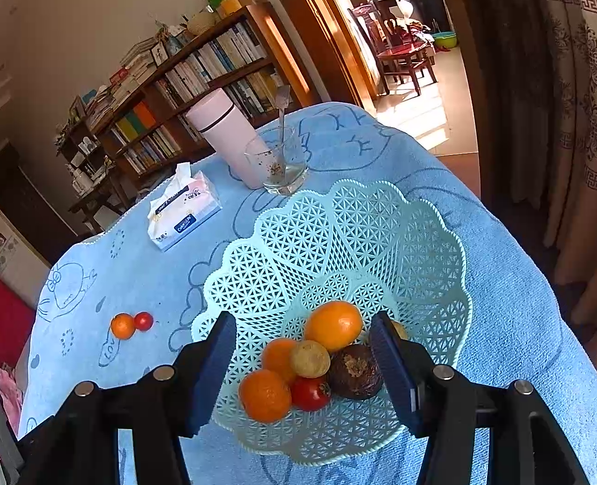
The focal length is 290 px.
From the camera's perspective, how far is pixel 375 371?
16.7cm

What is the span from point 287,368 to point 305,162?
0.288 meters

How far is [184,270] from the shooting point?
37.9 centimetres

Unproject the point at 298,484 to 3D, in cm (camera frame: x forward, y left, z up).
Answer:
(15.1, 0.0, -17.2)

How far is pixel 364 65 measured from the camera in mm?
2104

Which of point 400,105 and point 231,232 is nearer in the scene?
point 231,232

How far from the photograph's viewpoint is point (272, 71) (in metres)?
1.118

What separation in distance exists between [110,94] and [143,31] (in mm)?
520

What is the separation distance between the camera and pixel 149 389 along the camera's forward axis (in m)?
0.066

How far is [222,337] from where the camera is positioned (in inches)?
4.02

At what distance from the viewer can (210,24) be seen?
969 mm

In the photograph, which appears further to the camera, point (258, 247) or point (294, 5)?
point (294, 5)

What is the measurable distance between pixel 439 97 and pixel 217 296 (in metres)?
2.506

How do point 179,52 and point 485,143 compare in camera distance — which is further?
point 179,52

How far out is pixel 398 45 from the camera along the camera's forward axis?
7.437 feet

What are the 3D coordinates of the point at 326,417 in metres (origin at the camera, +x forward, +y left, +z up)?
(0.167, -0.018, -0.118)

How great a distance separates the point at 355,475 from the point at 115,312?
0.427 metres
